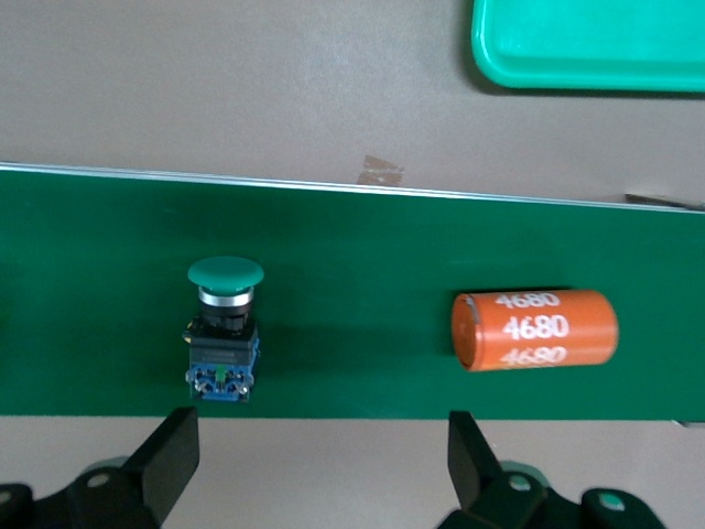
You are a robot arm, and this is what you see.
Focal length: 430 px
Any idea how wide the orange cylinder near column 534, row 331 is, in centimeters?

4.3

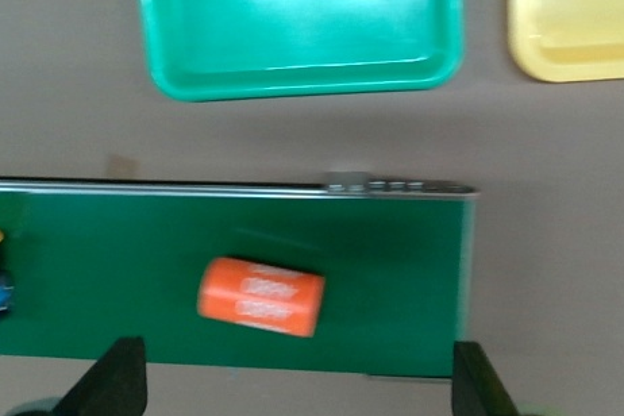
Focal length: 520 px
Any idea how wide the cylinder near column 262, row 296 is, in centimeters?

4.7

